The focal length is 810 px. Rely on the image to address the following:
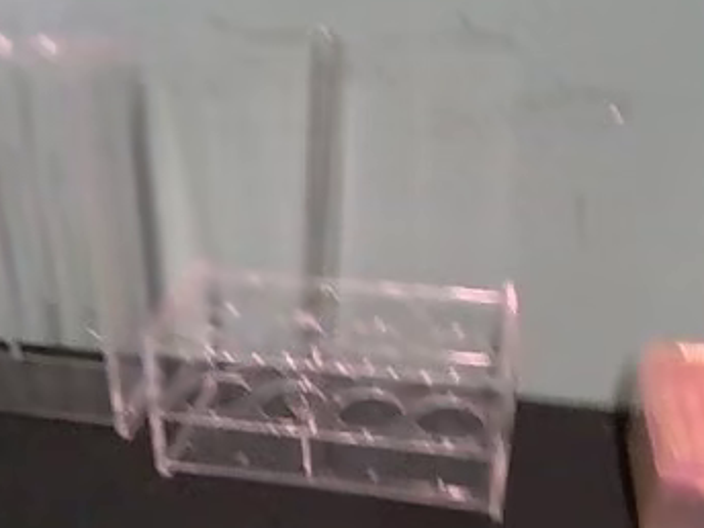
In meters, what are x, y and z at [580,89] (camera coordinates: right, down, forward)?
(0.097, -0.074, 0.353)

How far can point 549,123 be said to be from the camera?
36.2 cm

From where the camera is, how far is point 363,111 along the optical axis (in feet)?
1.228

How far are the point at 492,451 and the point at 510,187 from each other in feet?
0.395

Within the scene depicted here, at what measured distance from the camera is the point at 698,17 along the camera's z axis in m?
0.334

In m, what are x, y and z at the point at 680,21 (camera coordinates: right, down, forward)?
(0.132, -0.097, 0.335)

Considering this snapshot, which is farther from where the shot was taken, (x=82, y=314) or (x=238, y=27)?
(x=82, y=314)

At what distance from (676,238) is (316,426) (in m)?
0.187

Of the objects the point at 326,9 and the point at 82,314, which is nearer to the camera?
the point at 326,9

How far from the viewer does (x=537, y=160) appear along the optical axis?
37.0 cm

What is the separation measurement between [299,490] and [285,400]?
0.188 feet

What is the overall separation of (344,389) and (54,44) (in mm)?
208

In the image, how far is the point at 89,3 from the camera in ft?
1.232

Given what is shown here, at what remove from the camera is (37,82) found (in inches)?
15.10

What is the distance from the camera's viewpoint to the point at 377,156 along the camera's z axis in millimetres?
382

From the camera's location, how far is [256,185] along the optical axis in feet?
1.309

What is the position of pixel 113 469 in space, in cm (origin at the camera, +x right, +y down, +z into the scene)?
(-11.0, 9.5, 36.2)

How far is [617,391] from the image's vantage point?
0.413 m

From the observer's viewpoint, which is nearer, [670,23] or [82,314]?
[670,23]

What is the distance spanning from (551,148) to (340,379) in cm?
15.1

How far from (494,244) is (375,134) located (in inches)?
3.05
